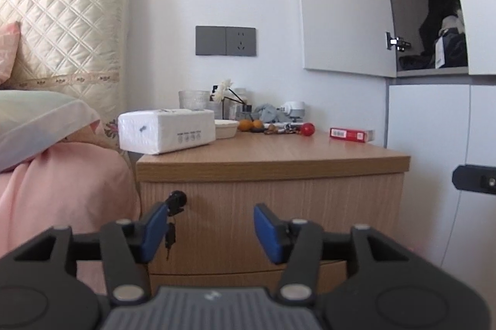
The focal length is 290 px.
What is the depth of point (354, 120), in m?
0.847
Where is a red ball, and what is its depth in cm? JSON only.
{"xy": [307, 129], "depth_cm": 59.8}
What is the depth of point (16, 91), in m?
0.384
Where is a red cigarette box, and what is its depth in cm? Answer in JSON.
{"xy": [346, 134], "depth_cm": 53.1}
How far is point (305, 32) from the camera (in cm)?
77.1
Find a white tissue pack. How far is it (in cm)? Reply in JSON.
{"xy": [158, 131], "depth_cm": 37.8}
